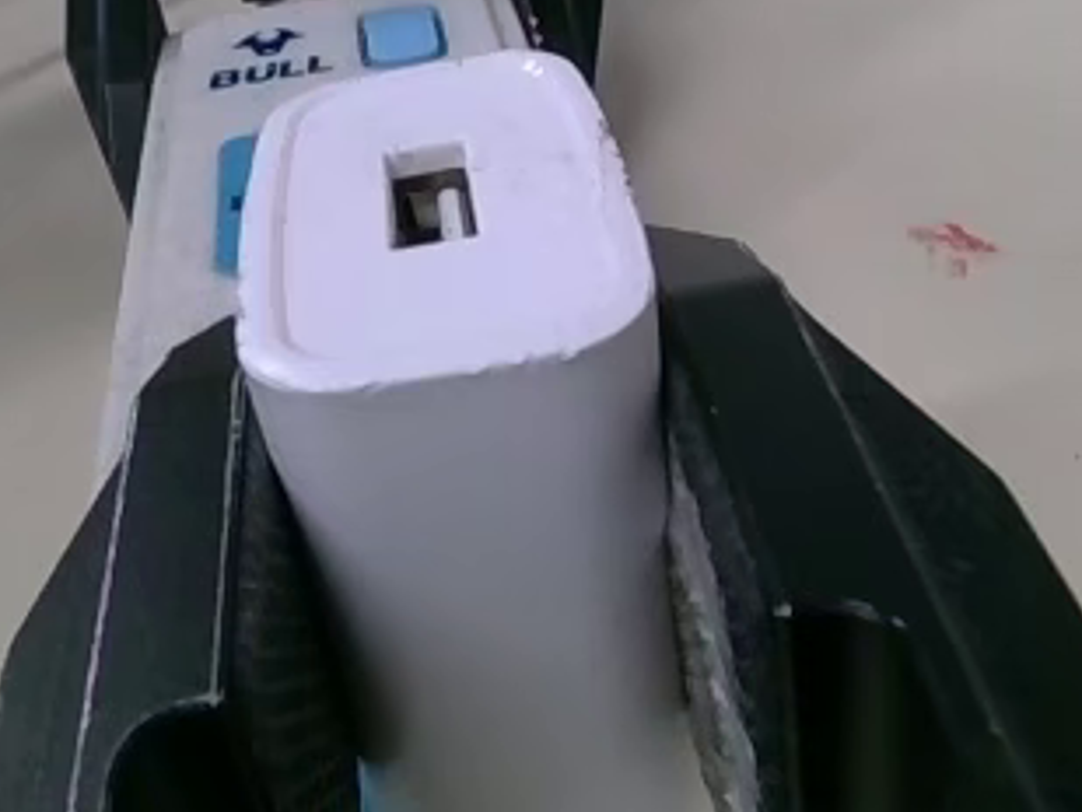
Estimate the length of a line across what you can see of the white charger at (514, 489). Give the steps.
Actual size ≈ 2.0 cm
Endpoints: (303, 524), (662, 465)
Size in pixels = sqrt((662 - 303)^2 + (524 - 465)^2) = 364 px
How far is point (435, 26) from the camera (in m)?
0.206
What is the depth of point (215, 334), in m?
0.089
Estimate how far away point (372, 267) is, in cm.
7.6
